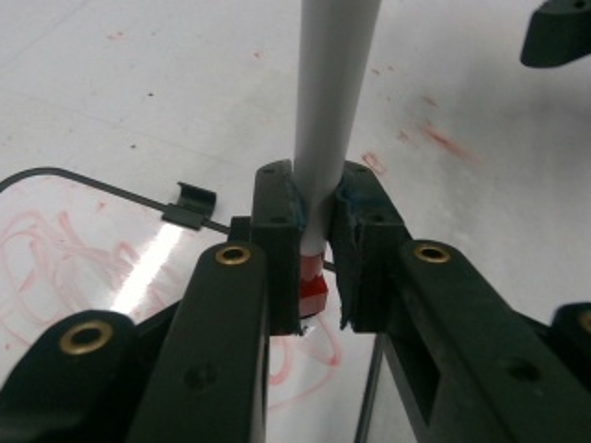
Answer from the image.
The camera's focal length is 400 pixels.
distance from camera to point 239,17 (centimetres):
25.4
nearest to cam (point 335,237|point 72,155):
point 335,237
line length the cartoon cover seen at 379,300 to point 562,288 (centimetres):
cartoon cover not visible
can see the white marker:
true
